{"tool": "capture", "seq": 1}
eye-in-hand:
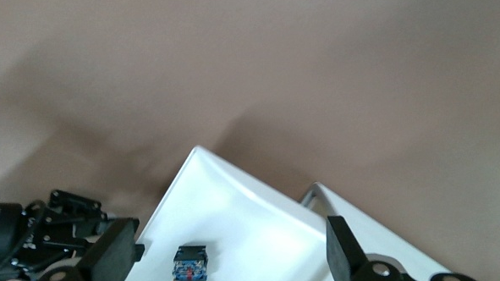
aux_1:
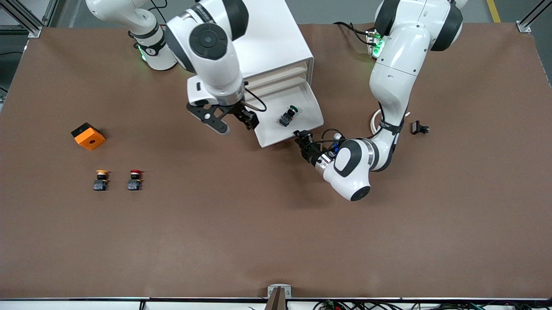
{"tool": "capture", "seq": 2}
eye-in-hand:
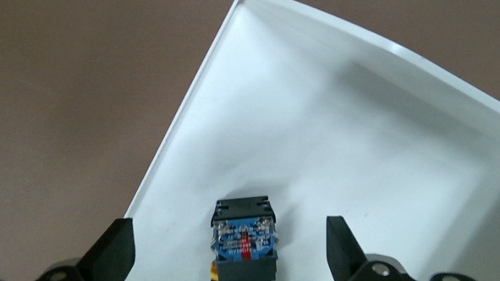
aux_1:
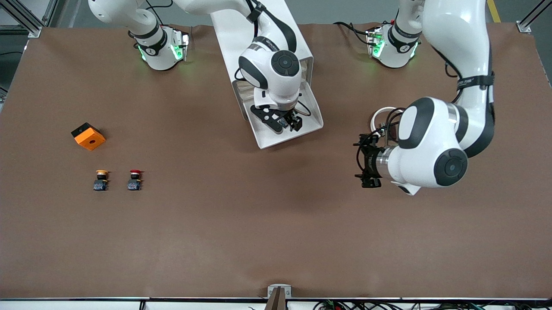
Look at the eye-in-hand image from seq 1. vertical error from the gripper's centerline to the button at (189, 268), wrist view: Down 14 centimetres.
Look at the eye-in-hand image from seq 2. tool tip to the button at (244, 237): 2 centimetres.
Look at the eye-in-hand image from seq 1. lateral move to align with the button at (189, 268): Left 5 centimetres.
